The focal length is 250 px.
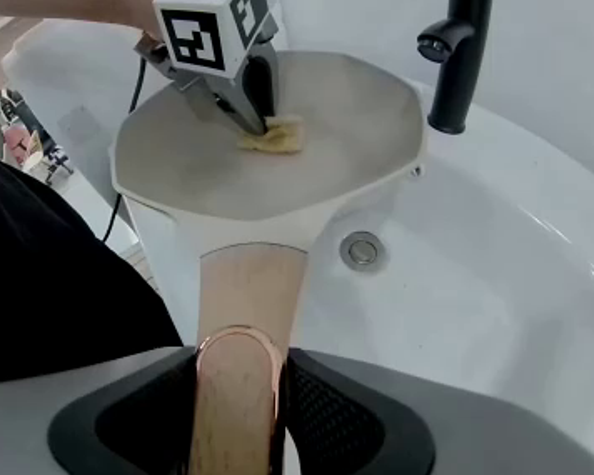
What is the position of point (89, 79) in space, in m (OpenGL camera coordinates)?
(-0.321, 0.260, -0.275)

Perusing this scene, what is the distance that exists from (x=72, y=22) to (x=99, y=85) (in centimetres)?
11.3

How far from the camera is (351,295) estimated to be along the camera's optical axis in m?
0.198

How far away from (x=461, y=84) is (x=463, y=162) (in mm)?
81

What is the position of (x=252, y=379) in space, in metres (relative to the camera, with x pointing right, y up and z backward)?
(-0.015, -0.052, -0.084)

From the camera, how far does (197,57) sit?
0.564ft

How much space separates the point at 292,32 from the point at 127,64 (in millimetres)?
332

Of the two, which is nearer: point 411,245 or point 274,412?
point 274,412

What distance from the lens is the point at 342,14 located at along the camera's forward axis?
343 mm

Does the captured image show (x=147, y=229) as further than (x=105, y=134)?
No

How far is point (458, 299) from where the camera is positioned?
0.608 feet

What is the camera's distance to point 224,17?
0.437ft

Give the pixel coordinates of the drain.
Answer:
[361,252]

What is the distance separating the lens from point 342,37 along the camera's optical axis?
1.241ft

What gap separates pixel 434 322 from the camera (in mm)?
180

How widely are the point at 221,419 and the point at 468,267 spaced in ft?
0.687

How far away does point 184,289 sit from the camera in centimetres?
19.3
